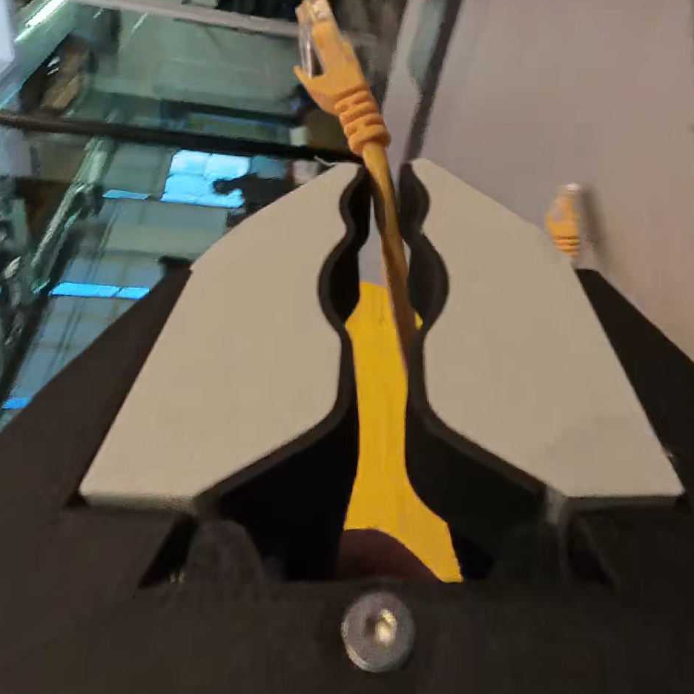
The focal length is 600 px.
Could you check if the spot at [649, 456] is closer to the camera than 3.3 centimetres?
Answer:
No
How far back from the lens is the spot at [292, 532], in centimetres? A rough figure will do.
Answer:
8 centimetres
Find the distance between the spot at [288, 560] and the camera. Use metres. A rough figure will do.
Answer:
0.15 metres
